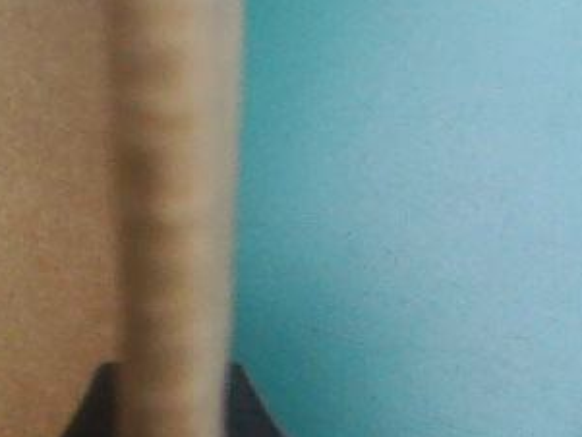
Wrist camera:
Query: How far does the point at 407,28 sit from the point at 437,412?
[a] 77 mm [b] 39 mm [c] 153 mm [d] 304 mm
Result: c
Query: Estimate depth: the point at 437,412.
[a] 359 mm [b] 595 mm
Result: a
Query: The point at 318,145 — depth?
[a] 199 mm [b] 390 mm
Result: b
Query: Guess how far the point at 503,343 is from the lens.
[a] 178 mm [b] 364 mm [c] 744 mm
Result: b
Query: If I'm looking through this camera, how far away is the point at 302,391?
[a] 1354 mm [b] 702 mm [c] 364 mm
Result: c
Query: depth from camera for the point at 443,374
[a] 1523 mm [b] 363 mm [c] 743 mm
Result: b
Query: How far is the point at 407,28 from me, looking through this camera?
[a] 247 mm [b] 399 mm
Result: b
